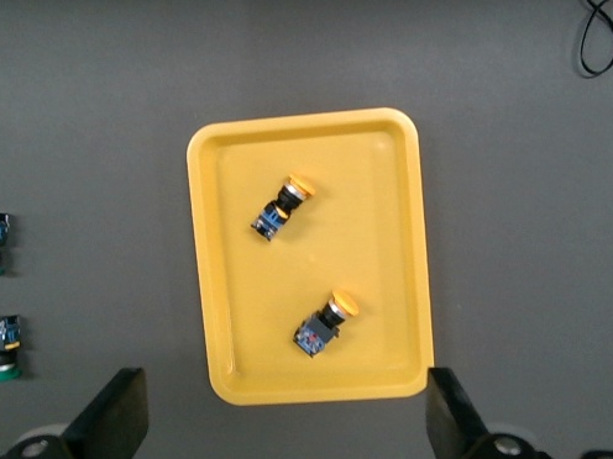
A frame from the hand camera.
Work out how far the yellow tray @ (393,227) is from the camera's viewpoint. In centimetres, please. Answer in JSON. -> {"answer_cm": 56.8}
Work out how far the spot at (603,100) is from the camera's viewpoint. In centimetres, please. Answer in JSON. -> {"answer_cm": 53.6}
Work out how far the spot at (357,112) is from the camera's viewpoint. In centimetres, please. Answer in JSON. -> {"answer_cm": 53.2}
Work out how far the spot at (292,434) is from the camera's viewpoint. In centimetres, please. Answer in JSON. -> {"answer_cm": 60.5}
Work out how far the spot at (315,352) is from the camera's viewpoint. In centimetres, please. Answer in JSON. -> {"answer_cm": 56.4}
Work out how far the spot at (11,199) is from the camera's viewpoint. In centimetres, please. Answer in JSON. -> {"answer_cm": 60.4}
